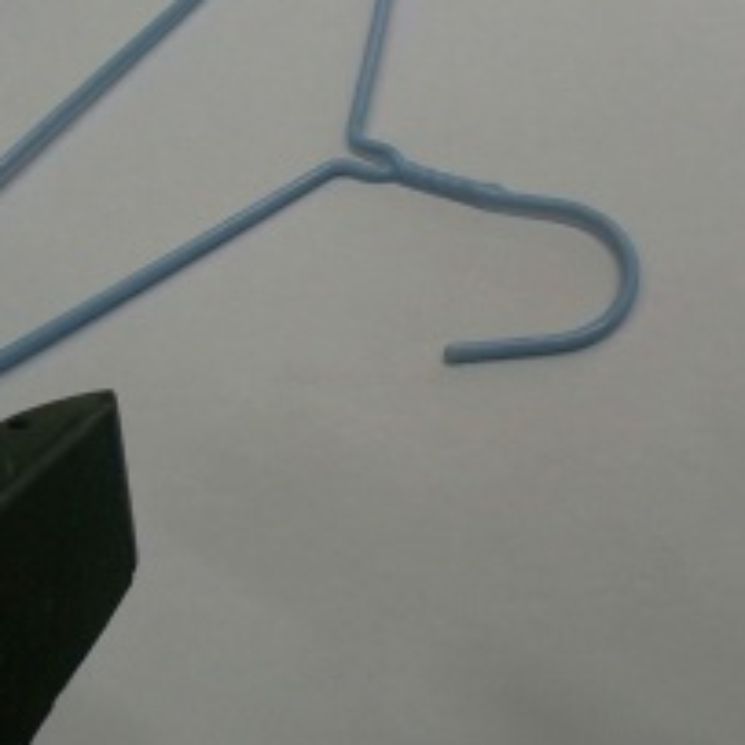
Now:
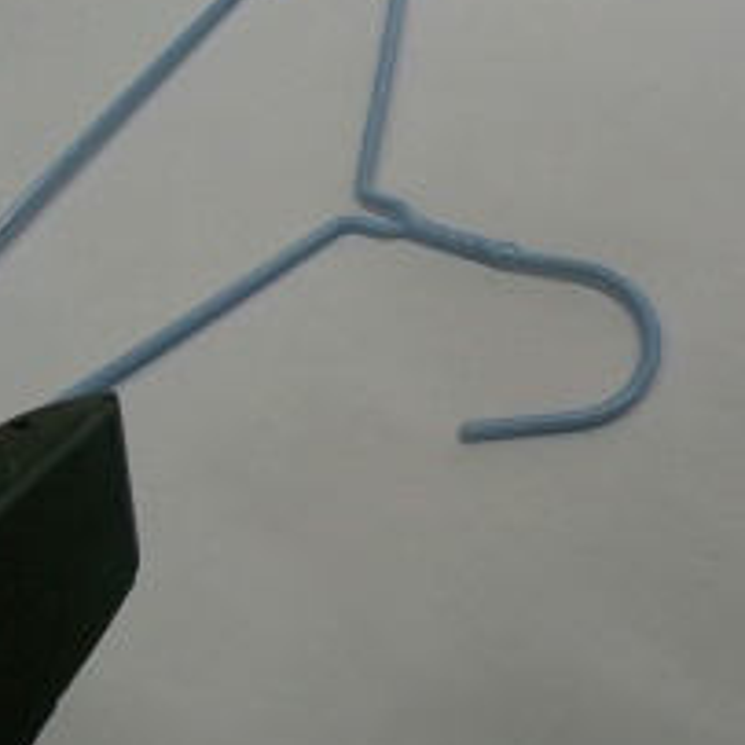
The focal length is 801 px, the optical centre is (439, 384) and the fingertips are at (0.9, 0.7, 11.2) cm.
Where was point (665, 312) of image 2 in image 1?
[644, 248]
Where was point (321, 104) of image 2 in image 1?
[314, 61]
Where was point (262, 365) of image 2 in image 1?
[252, 294]
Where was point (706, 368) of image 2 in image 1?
[683, 298]
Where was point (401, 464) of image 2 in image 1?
[386, 384]
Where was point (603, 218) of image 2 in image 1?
[585, 163]
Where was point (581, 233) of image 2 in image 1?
[564, 176]
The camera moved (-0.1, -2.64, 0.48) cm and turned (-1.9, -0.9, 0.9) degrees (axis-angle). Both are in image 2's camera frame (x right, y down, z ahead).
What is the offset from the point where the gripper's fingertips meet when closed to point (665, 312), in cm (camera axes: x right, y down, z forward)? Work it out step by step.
Match in image 1: (644, 248)
Lens distortion: small
Corrected for the turn = (644, 248) rotated by (1.9, 0.9, -0.9) degrees = (656, 217)
Disparity in y = 217 - 312 = -95 px
Pixels from centre = 217 - 384 = -167 px
Depth = (focal length × move down - pixels from centre × move ahead) / disparity = (801 × (-2.64) - (-167) × 0.48) / (-95) = (-2114.64 - (-80.16)) / (-95) = -2034.48 / (-95) = 21.4 cm
Right of the camera = (x - centre x) × depth / focal length = (665 - 439) × 21.4 / 801 = 6.0 cm
Down from the camera = (y - centre y) × depth / focal length = (312 - 384) × 21.4 / 801 = -1.9 cm
Offset = (right, down, depth) - fingertips = (6.0, -1.9, 21.4) - (0.9, 0.7, 11.2) = (5.1, -2.6, 10.2) cm
Would closing now pinch that exact spot? no
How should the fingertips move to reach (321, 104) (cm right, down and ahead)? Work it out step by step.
Match in image 1: (314, 61)
Lens distortion: small
Corrected for the turn = (314, 61) rotated by (1.9, 0.9, -0.9) degrees = (320, 32)
Disparity in y = 32 - 104 = -72 px
Pixels from centre = 32 - 384 = -352 px
Depth = (focal length × move down - pixels from centre × move ahead) / disparity = (801 × (-2.64) - (-352) × 0.48) / (-72) = (-2114.64 - (-168.96)) / (-72) = -1945.68 / (-72) = 27.0 cm
Right of the camera = (x - centre x) × depth / focal length = (321 - 439) × 27.0 / 801 = -4.0 cm
Down from the camera = (y - centre y) × depth / focal length = (104 - 384) × 27.0 / 801 = -9.4 cm
Offset = (right, down, depth) - fingertips = (-4.0, -9.4, 27.0) - (0.9, 0.7, 11.2) = (-4.9, -10.1, 15.8) cm
Would closing now pinch that exact spot? no
